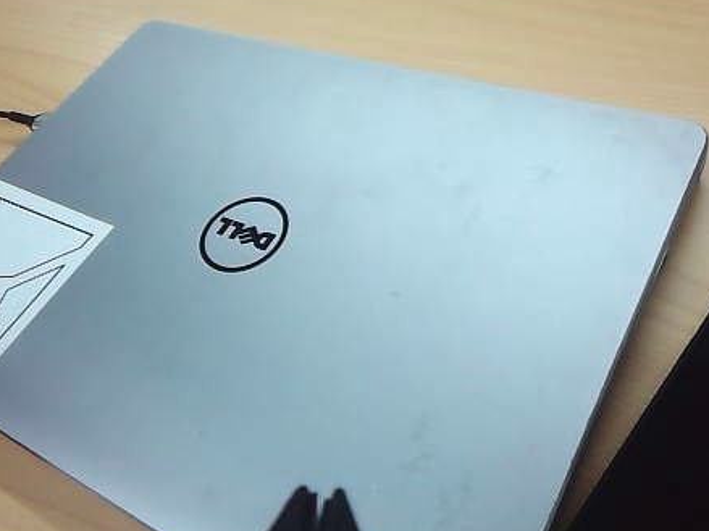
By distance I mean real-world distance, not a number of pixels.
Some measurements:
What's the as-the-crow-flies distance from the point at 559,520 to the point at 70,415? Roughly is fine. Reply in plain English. roughly 0.18 m
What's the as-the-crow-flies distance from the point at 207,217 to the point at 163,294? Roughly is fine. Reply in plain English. roughly 0.04 m
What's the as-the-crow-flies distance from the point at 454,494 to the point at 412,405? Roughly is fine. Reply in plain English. roughly 0.03 m
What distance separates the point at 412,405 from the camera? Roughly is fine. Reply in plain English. It's 0.25 m away.
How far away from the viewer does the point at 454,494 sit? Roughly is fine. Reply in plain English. Close to 0.23 m.
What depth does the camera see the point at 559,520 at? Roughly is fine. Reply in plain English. It's roughly 0.23 m from the lens.
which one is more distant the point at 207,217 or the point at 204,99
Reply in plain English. The point at 204,99, I'd say.
